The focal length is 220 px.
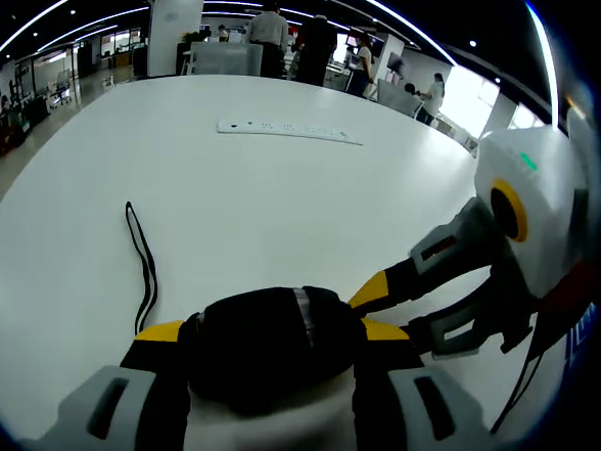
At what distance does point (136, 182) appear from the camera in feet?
0.66

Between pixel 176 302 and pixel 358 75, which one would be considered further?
pixel 358 75

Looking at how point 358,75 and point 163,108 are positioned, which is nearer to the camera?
point 163,108

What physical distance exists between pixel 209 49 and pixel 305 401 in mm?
1835

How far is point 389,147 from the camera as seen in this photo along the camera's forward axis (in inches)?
19.27

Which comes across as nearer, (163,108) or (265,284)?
(265,284)

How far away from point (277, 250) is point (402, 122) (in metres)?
0.99

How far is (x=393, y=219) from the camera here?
0.28 metres

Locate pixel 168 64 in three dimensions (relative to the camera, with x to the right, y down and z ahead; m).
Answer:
(-2.830, -3.617, 3.107)

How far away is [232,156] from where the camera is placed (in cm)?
27.6

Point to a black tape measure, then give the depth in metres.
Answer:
(269, 350), 0.087 metres

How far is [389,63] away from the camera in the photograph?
315.9 centimetres

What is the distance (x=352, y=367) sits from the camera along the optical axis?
5.37 inches

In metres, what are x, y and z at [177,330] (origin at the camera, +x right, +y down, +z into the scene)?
(-0.062, 0.054, 0.088)

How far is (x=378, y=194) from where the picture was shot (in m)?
0.31

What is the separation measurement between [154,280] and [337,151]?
0.34 m

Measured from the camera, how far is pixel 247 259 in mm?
179

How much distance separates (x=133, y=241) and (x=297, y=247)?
0.16 meters
